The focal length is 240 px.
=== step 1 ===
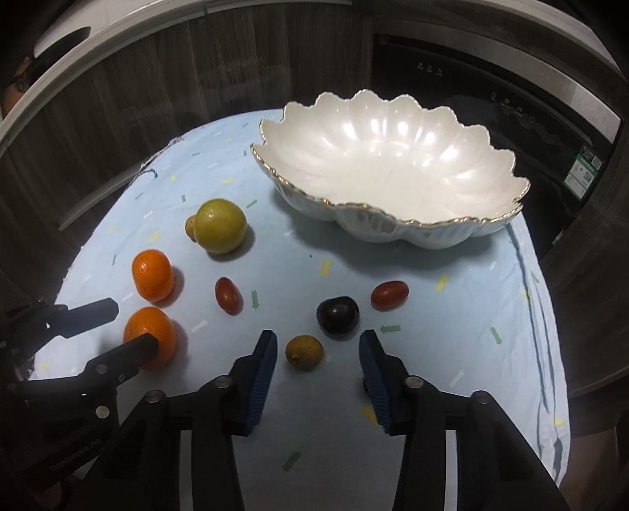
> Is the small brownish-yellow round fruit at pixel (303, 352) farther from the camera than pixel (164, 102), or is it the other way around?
pixel (164, 102)
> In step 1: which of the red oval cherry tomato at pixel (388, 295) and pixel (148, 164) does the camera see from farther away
pixel (148, 164)
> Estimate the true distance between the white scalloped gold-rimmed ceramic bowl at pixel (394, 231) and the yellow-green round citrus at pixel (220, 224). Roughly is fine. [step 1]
13 cm
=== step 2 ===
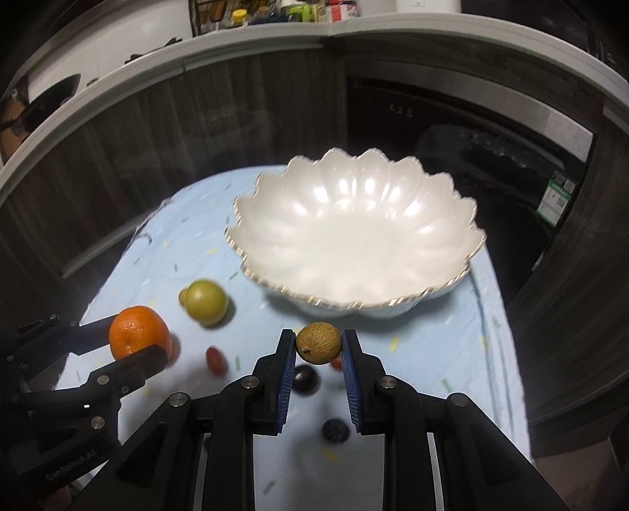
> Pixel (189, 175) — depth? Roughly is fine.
52 cm
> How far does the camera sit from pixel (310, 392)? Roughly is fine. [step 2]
19 cm
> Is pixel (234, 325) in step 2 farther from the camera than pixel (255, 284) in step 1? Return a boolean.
true
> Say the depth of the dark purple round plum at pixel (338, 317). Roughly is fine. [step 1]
15 cm
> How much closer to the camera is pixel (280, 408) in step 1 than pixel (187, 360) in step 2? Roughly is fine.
8 cm
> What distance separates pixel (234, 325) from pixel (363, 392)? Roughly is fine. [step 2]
19 cm
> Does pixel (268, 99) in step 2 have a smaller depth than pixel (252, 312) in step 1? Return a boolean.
false
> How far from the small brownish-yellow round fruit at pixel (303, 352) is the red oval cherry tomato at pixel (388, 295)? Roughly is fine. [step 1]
7 cm
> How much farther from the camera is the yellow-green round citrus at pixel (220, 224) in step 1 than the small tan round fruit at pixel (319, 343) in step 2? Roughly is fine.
7 cm
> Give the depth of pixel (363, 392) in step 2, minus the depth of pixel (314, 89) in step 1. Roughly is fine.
-43 cm
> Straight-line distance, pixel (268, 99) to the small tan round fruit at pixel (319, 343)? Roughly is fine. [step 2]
61 cm
